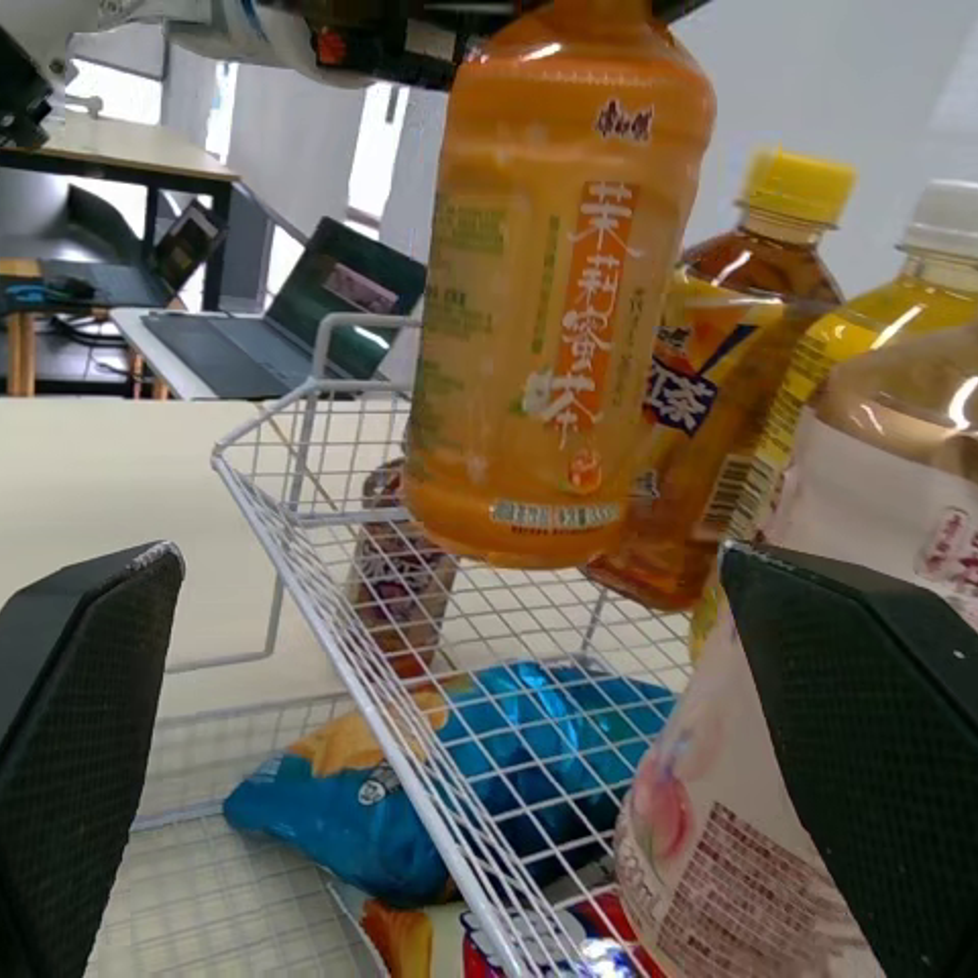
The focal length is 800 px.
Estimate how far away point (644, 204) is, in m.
0.171
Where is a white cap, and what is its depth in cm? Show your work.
Position in the image: (958, 214)
Opposite edges: (954, 254), (963, 181)
Span in pixels = √((963 - 954)² + (254 - 181)²) = 74 px
True span ≈ 1.8 cm
Distance = focal length · true span / span in pixels = 800 · 1.8 / 74 = 19.5 cm
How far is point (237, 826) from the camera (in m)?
0.338
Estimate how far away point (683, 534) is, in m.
0.280
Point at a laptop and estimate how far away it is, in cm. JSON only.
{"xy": [249, 357], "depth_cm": 130.2}
